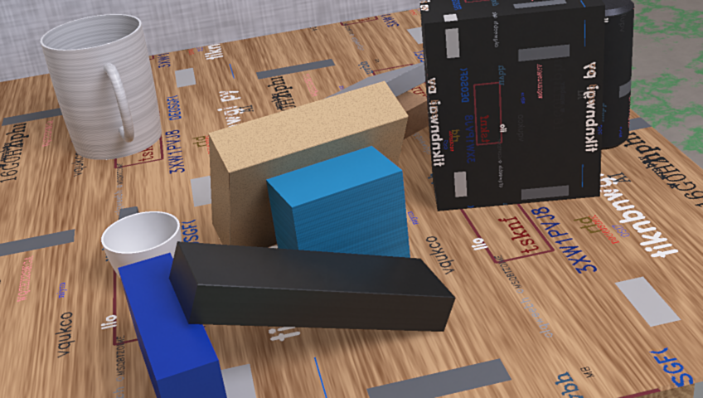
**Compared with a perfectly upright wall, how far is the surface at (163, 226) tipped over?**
7°

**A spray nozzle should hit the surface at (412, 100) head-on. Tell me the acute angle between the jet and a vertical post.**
0°

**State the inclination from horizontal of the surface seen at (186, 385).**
90°

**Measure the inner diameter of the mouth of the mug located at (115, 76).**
3.8 inches

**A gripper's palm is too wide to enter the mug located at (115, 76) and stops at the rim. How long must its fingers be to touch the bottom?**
4.4 inches

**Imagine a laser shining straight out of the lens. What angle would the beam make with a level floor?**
30°

